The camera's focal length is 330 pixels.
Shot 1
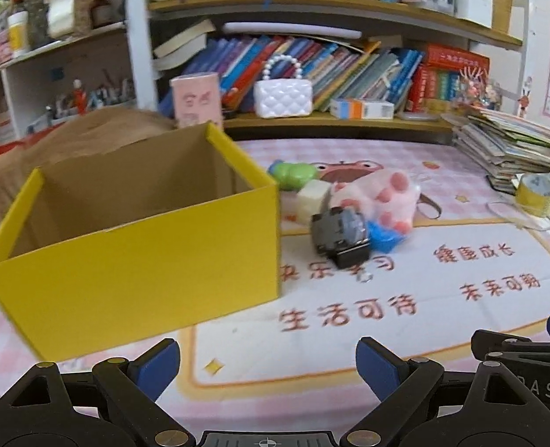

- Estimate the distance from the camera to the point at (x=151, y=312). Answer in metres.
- Approximately 0.249 m.
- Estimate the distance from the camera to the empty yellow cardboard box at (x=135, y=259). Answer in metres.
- Approximately 0.219 m.
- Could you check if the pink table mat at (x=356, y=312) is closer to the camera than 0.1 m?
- No.
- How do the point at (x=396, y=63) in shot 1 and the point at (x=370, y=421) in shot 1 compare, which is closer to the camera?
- The point at (x=370, y=421) in shot 1.
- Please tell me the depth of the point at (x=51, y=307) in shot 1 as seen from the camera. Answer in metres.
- Approximately 0.205 m.
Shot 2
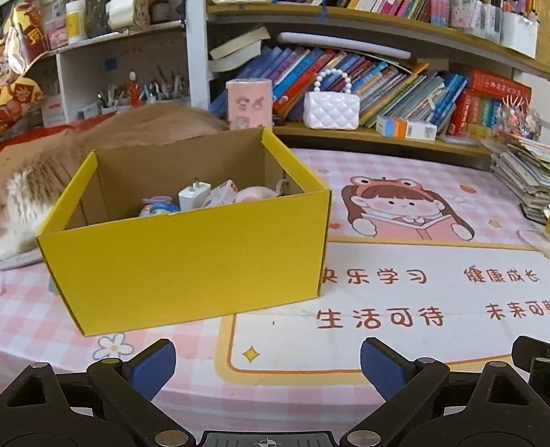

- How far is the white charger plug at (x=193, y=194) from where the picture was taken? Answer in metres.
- Approximately 0.404 m.
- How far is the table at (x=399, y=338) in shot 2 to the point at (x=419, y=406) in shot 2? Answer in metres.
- Approximately 0.232 m.
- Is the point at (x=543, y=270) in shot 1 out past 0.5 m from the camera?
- No.
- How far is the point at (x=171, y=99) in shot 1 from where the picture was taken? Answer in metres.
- Approximately 0.714 m.
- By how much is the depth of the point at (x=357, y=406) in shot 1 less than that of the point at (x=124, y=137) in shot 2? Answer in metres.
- 0.300 m.
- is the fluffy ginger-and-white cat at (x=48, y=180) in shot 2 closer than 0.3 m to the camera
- No.
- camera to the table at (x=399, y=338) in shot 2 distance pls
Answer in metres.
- Approximately 0.276 m.
